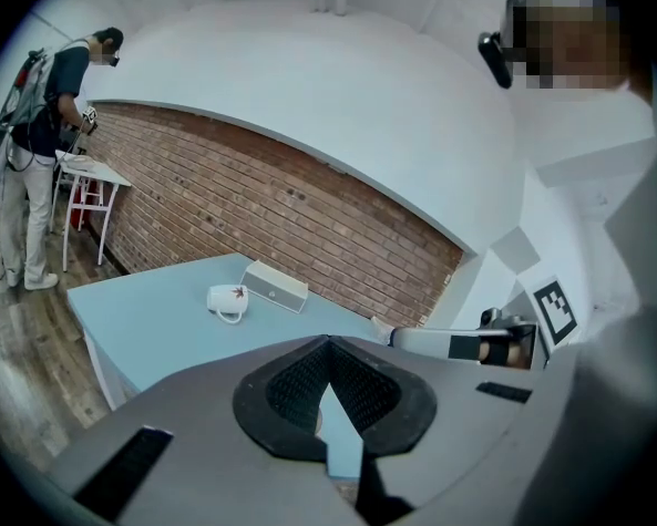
Give me the range from the camera to the spot at pixel (423, 351). Measure in meters. No need to be exact. -> 0.12 m
is the camera less than 0.4 m away from the spot at pixel (464, 288) -> no
Let me know whether the spot at pixel (274, 222) is farther from the camera than 1.1 m. -> no
Along the optical axis, what's the offset from the spot at pixel (215, 332) to the spot at pixel (212, 282), in meters? No need to be exact. -> 0.16 m
depth of the spot at pixel (420, 325)
Measure in meters. No need to be exact. -> 0.97 m
